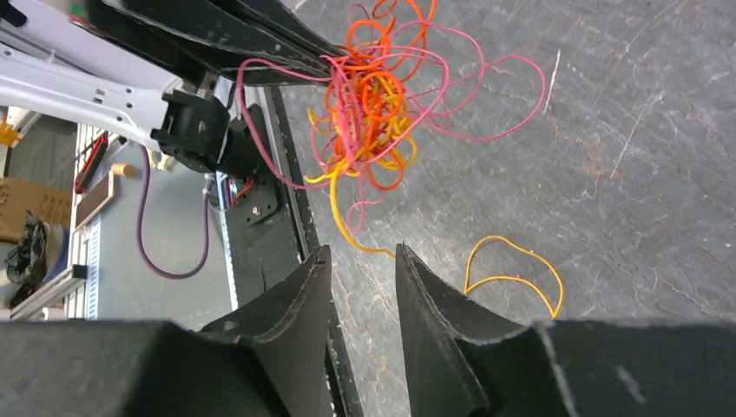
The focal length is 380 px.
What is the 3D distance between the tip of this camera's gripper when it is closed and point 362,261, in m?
0.285

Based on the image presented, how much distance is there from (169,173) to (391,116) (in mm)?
616

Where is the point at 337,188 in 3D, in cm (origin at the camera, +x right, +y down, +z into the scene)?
(-3.7, -2.7, 47.8)

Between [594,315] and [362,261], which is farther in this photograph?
[362,261]

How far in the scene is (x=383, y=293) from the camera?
40.8 cm

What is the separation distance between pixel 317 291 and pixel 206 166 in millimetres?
422

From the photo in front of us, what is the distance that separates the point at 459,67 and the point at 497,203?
0.172 metres

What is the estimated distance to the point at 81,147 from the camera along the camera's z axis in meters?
0.917

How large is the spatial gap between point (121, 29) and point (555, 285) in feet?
1.142

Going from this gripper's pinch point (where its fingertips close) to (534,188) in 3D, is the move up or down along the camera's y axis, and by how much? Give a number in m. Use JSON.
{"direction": "up", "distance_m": 0.037}

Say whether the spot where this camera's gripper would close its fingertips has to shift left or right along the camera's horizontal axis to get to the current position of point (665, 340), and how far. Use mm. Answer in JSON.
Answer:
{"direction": "right", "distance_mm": 28}

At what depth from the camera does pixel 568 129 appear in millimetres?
354

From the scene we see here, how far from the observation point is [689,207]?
29.3cm

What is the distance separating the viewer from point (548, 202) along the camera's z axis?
0.346 m

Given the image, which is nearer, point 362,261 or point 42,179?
point 362,261

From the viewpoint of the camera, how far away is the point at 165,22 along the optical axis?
0.156m

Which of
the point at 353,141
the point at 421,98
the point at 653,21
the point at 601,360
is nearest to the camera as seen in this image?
the point at 601,360

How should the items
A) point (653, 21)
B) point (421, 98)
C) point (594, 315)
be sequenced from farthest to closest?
point (421, 98), point (653, 21), point (594, 315)

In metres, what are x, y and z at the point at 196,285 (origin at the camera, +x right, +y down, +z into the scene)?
(-0.256, 0.115, 0.565)

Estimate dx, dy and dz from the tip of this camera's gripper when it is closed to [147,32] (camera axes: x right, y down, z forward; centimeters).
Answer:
(-9.7, -9.7, 1.7)

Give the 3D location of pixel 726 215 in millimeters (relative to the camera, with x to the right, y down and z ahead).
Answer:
(271, 5, 281)

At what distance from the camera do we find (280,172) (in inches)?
20.83

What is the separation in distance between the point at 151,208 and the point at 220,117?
1.058 feet

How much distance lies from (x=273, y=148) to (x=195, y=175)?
0.589ft

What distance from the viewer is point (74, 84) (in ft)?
1.320

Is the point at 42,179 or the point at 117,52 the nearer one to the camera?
the point at 117,52

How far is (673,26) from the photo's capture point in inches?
13.02
